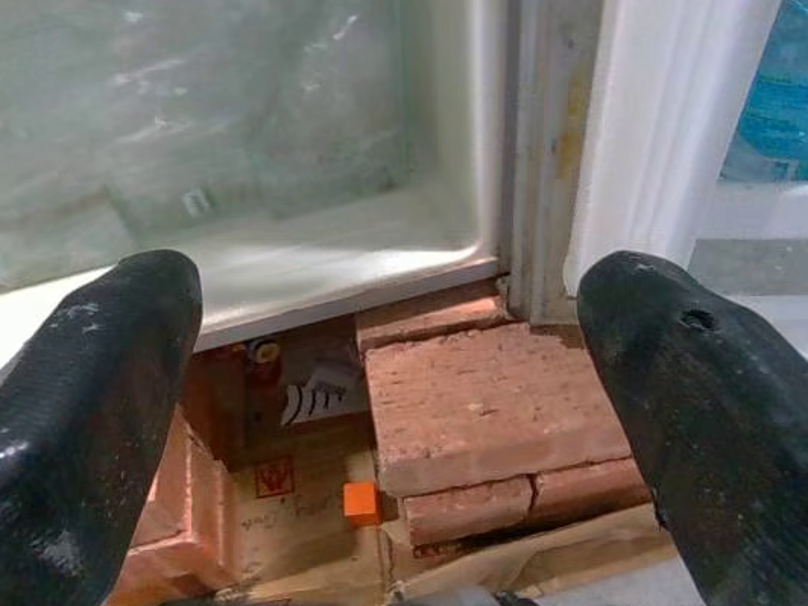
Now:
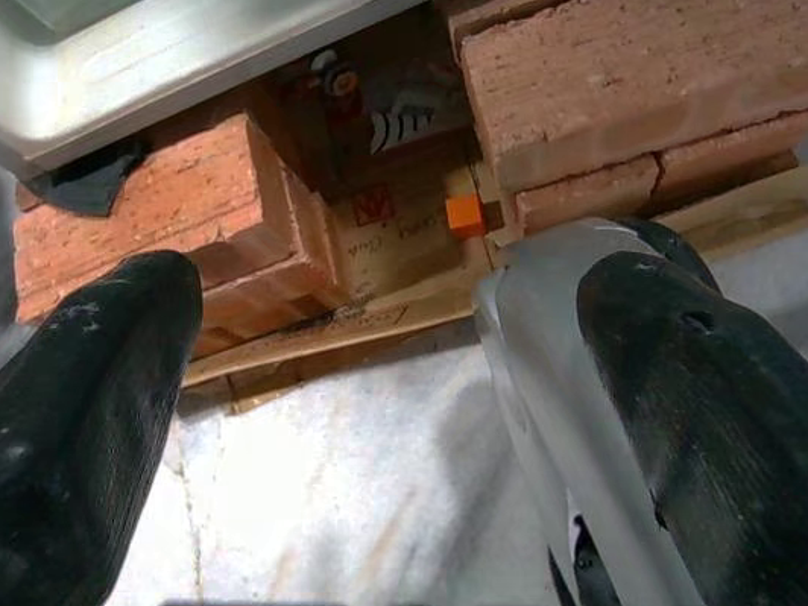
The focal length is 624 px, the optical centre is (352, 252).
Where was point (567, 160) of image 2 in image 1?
[448, 475]
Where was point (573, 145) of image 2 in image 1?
[453, 463]
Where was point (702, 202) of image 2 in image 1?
[573, 525]
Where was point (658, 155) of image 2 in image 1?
[532, 477]
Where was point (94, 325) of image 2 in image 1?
on the gripper
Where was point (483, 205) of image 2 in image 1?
[380, 493]
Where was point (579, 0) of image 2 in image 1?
[466, 333]
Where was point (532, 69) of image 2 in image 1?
[422, 388]
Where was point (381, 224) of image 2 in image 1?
[280, 498]
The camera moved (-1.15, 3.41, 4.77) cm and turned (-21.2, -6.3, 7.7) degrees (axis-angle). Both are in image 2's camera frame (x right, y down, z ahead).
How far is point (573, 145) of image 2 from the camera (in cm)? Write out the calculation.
Match in image 1: (453, 463)
Lens distortion: small
Corrected for the turn = (453, 463) rotated by (21.2, 6.3, -7.7) degrees = (530, 208)
Parallax in y = 208 − 145 = 63 px
Pixels from centre = 208 − 252 = -44 px
Depth = (focal length × move down − pixels from centre × move ahead) / parallax = (624 × 3.41 − (-44) × 4.77) / 63 = (2127.84 − (-209.88)) / 63 = 2337.72 / 63 = 37.1 cm
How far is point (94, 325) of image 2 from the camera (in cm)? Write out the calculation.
Match in image 1: it moves with the camera, so can't triangulate
Depth by eye ≈ 7.1 cm
